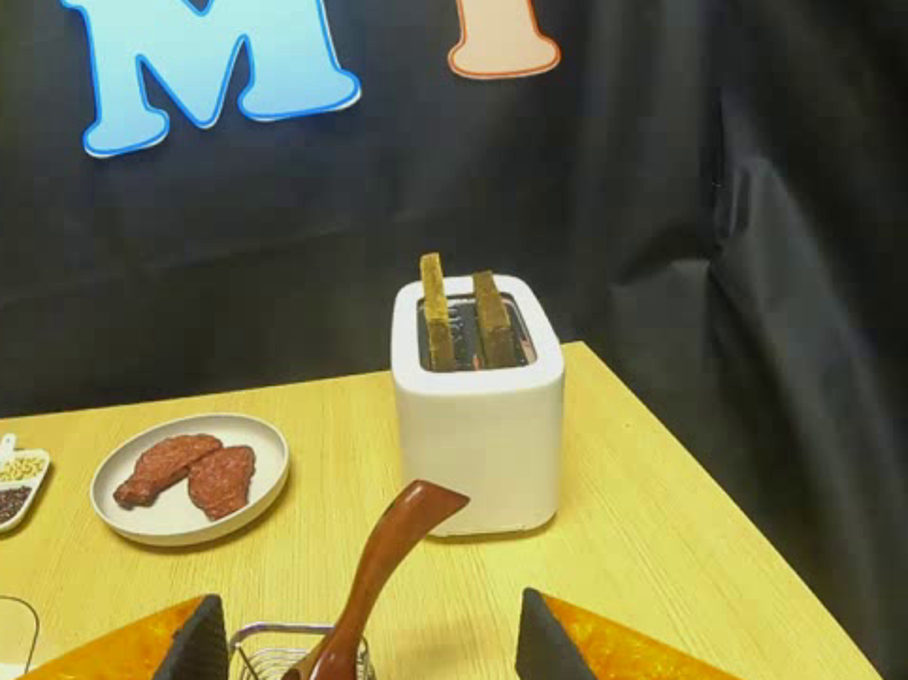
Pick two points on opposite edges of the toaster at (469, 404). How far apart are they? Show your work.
Physical size: about 11.4 cm
Endpoints: (398, 411), (561, 396)
Size in pixels = sqrt((561 - 398)^2 + (411 - 396)^2) = 164 px
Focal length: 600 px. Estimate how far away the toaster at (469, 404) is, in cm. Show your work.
Distance = focal length * physical size / size in pixels = 600 * 11.4 / 164 = 41.7 cm
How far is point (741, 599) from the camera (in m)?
0.34
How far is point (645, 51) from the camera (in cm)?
73.9
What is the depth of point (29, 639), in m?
0.39
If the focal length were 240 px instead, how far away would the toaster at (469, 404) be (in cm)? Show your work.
Distance = focal length * physical size / size in pixels = 240 * 11.4 / 164 = 16.7 cm
